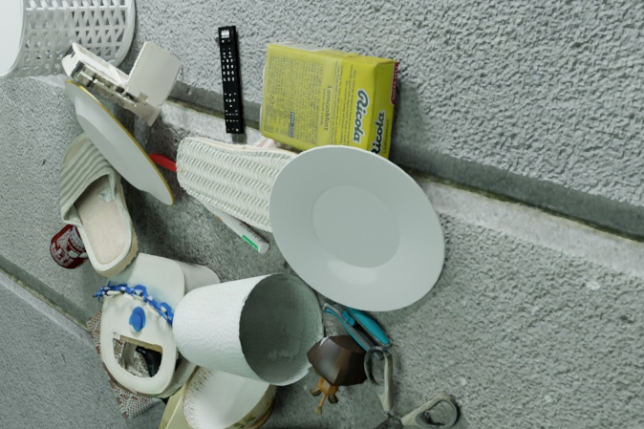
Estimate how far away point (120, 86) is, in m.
1.136
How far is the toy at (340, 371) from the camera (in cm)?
104.5
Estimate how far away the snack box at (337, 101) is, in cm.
100.1
